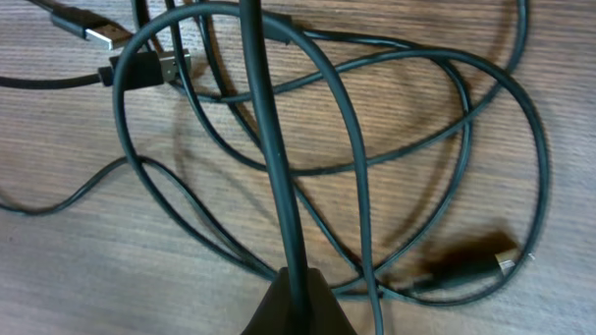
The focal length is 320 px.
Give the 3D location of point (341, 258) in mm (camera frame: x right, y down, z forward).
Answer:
(21, 44, 154)

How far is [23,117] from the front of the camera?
0.17 meters

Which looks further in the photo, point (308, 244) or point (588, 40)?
point (308, 244)

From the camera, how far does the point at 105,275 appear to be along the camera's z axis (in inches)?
7.50

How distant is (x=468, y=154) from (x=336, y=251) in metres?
0.07

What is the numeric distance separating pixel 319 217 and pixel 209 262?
0.221 feet

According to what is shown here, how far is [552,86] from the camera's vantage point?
115 mm

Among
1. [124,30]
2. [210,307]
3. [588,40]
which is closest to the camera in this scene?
[588,40]

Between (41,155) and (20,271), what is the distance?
0.09 metres

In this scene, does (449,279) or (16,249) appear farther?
(16,249)

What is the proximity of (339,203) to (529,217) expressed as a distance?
79 mm

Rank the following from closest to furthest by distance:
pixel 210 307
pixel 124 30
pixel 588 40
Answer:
1. pixel 588 40
2. pixel 124 30
3. pixel 210 307

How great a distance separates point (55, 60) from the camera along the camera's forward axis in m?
0.15

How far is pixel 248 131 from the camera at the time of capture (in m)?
0.14

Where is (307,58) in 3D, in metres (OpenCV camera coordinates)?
(0.004, -0.044, 0.129)

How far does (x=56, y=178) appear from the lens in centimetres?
17.5

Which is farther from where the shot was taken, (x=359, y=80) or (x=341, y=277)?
(x=341, y=277)

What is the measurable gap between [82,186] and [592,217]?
0.24 meters

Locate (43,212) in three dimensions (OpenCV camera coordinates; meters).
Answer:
(-0.147, 0.026, 0.184)

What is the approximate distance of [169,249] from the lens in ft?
0.57

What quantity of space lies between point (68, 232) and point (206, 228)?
3.53 inches

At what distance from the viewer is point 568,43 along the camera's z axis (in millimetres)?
110

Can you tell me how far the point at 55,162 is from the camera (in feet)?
0.56
